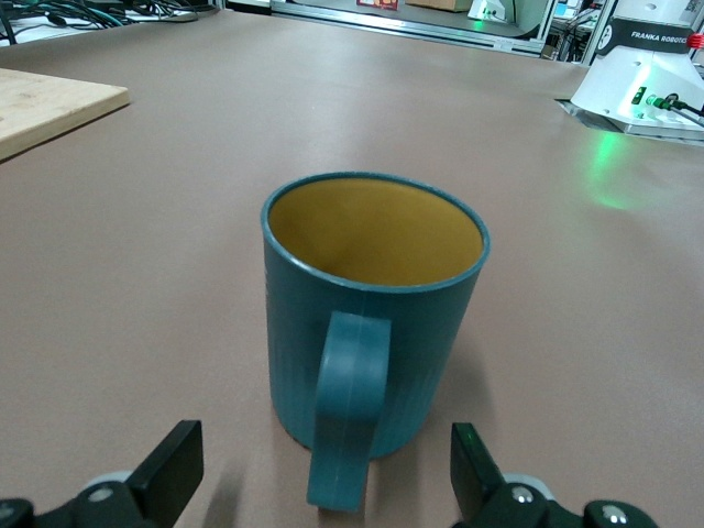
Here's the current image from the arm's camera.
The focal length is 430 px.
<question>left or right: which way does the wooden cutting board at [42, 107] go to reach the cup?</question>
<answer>right</answer>
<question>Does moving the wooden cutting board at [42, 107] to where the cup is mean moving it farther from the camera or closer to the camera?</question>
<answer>closer</answer>
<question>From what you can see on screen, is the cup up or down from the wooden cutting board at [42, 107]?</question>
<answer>down</answer>
